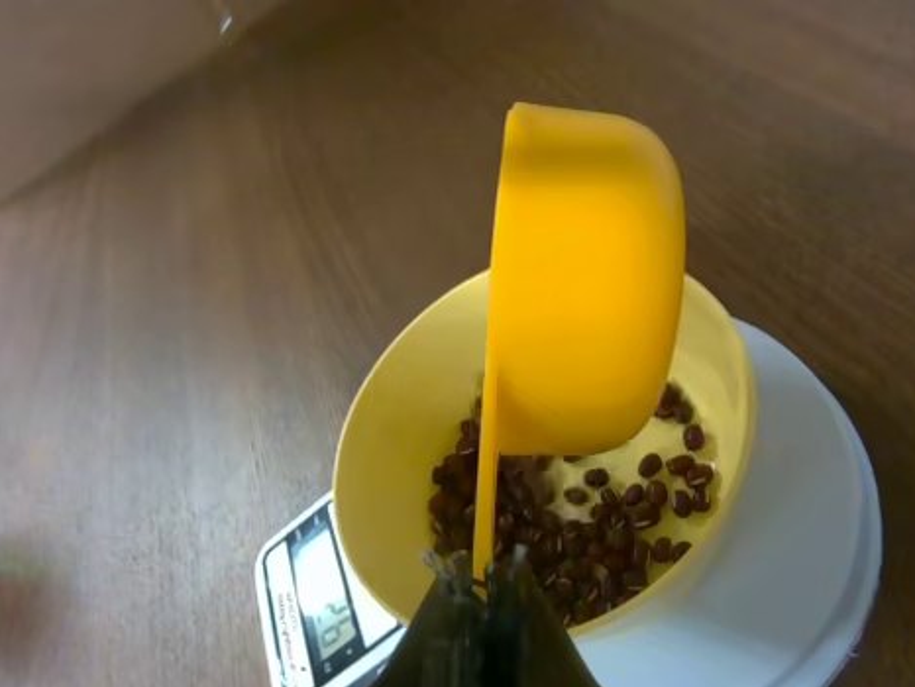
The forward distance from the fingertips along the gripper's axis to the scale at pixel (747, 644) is 2 inches.
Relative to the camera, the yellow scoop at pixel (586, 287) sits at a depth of 4 inches.
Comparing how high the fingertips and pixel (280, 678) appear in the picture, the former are higher.
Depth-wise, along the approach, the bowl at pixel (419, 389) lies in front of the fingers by 5 inches.
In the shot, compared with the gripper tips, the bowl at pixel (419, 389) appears higher.
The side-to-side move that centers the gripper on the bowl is 1 inch left.
